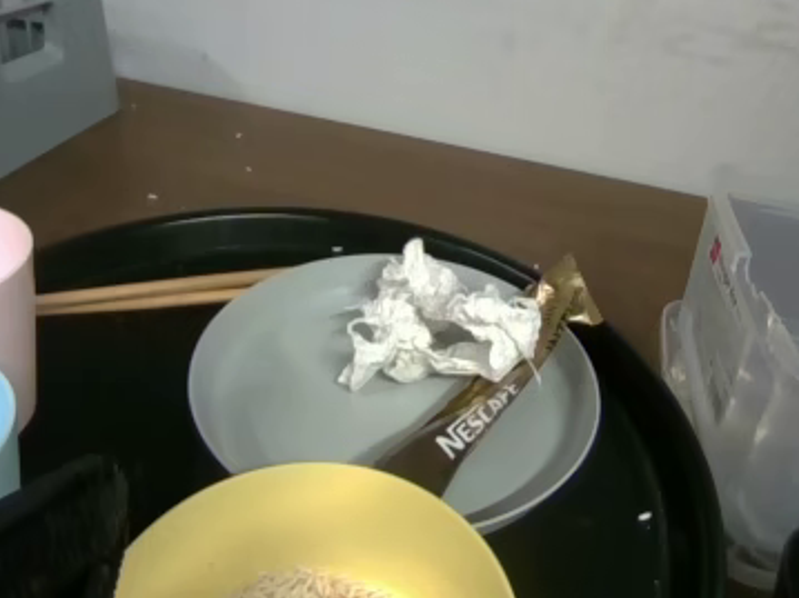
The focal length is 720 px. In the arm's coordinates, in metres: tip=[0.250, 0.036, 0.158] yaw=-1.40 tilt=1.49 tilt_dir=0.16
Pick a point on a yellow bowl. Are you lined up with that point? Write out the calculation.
Yellow bowl: pixel (317, 527)
Where the gripper would land if lowered vertically: below the image
Error right in the image ~ -0.032 m
Error up in the image ~ 0.098 m
Image right, in the arm's axes = (cos(yaw), sin(yaw)) = (cos(-1.40), sin(-1.40)) = (0.170, -0.985)
Image up, in the arm's axes = (-sin(yaw), cos(yaw)) = (0.985, 0.170)
Move = error right * image right + error up * image up = -0.032 * (0.170, -0.985) + 0.098 * (0.985, 0.170) = (0.091, 0.048) m
New position = tip + move = (0.250, 0.036) + (0.091, 0.048) = (0.341, 0.084) m
Distance to move = sqrt(0.091**2 + 0.048**2) = 0.103 m
Lined up (within 0.02 m)? 0.103 >= 0.02, so no
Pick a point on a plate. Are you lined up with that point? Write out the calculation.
Plate: pixel (277, 405)
Where the gripper would land if lowered vertically: below the image
Error right in the image ~ -0.065 m
Error up in the image ~ 0.183 m
Image right, in the arm's axes = (cos(yaw), sin(yaw)) = (cos(-1.40), sin(-1.40)) = (0.170, -0.985)
Image up, in the arm's axes = (-sin(yaw), cos(yaw)) = (0.985, 0.170)
Move = error right * image right + error up * image up = -0.065 * (0.170, -0.985) + 0.183 * (0.985, 0.170) = (0.169, 0.095) m
New position = tip + move = (0.250, 0.036) + (0.169, 0.095) = (0.419, 0.131) m
Distance to move = sqrt(0.169**2 + 0.095**2) = 0.194 m
Lined up (within 0.02 m)? 0.194 >= 0.02, so no
